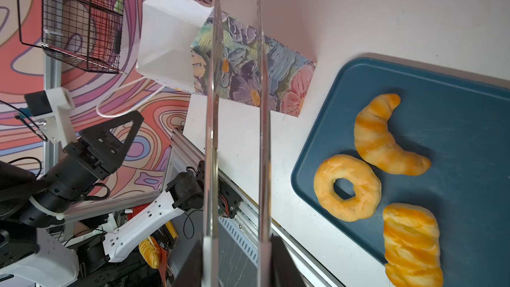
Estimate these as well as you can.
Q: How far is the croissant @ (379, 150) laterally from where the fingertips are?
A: 21.2 cm right
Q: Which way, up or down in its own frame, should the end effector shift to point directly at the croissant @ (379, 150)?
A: Down
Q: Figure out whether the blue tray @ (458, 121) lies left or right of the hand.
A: Right
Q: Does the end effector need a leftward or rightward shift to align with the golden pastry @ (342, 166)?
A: Right
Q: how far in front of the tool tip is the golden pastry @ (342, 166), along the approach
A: 22.3 cm
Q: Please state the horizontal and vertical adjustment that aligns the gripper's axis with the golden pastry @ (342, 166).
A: 18.1 cm right, 10.8 cm down
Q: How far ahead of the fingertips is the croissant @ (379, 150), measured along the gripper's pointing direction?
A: 19.4 cm
